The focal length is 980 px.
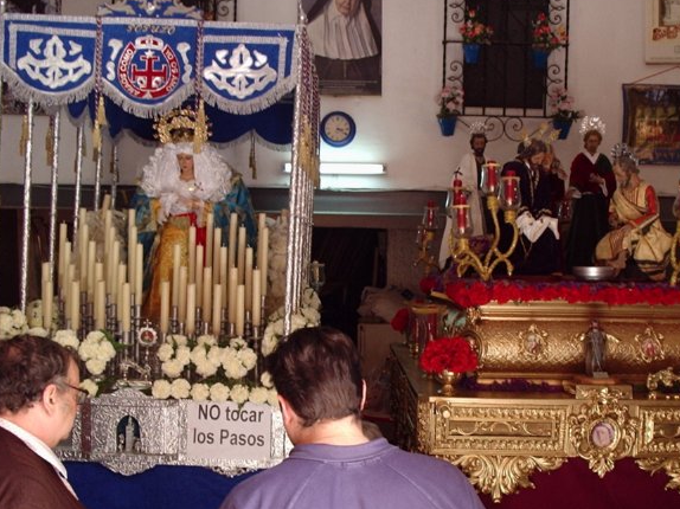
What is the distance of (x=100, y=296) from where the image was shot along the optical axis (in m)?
5.39

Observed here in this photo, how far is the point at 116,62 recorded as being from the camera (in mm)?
4979

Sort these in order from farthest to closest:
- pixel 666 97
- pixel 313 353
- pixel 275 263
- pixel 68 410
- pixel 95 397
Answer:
1. pixel 666 97
2. pixel 275 263
3. pixel 95 397
4. pixel 68 410
5. pixel 313 353

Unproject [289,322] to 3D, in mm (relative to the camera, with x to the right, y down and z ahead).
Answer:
(-256, 346, 4976)

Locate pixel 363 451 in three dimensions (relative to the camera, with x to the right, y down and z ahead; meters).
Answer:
(0.05, 0.43, 2.12)

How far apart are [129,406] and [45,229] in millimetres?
5079

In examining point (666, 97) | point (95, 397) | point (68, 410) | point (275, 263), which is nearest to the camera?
point (68, 410)

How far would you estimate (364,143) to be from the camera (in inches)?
350

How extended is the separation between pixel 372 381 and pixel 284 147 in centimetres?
282

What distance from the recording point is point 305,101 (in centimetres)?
529

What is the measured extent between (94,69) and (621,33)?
552 centimetres

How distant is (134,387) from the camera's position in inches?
200

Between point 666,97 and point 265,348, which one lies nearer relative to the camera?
point 265,348

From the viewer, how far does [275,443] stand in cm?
493

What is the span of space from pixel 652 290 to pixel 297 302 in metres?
2.00

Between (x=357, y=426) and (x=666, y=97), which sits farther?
(x=666, y=97)

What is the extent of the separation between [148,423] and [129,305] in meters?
0.70

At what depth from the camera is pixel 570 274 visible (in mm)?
6520

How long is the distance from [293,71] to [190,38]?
1.81 feet

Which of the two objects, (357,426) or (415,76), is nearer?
(357,426)

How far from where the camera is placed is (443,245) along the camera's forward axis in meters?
8.21

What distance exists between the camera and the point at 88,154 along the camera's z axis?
8.66m

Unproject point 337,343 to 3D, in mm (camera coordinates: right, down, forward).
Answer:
(-7, 198, 2168)
